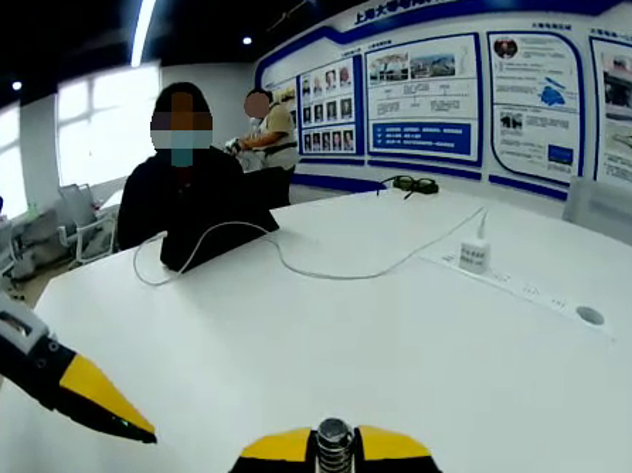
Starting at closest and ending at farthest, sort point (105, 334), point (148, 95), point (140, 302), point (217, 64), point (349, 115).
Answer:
1. point (105, 334)
2. point (140, 302)
3. point (349, 115)
4. point (148, 95)
5. point (217, 64)

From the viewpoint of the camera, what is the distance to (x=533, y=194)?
1624 mm

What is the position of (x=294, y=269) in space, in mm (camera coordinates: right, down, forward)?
(-28, 43, 383)

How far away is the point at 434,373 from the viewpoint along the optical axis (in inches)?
7.40

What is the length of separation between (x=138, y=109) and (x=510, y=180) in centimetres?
457.0

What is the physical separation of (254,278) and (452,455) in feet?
0.981

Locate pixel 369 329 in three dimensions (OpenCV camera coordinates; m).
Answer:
(0.047, 0.081, 0.249)

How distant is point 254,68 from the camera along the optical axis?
437.2 cm

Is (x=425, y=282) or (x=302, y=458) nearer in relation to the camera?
(x=302, y=458)

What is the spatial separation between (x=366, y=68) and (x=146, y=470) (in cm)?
309.9

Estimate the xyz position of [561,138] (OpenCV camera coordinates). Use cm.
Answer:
(151.5, -72.0, 134.4)

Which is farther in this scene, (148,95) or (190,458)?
(148,95)

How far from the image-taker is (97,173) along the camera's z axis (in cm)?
337.5

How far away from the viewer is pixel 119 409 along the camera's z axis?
84mm

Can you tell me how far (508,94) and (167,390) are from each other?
2283 millimetres

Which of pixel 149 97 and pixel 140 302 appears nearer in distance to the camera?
pixel 140 302

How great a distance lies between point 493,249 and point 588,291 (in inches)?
6.90

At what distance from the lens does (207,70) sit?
3981 mm

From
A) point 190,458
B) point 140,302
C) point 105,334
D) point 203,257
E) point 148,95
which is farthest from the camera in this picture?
point 148,95

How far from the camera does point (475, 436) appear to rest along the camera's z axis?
0.128 metres

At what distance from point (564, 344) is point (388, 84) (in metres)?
2.706

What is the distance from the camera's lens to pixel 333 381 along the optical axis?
0.624ft

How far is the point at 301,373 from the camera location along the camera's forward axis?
0.201m
